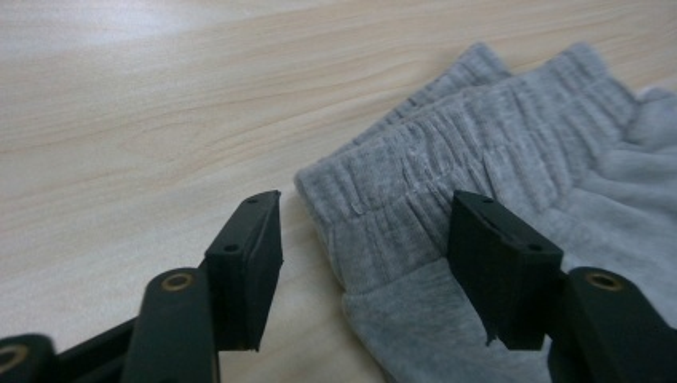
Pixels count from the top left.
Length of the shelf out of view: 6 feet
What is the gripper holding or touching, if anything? nothing clearly gripped; one jaw is over grey fabric
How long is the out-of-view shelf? 6 feet
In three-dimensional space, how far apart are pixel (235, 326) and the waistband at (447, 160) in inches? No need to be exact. 4
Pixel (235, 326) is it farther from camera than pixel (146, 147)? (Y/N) N
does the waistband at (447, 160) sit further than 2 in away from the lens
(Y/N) Y
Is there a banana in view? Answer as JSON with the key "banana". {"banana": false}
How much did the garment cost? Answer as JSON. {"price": null, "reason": "can't tell from the photo"}
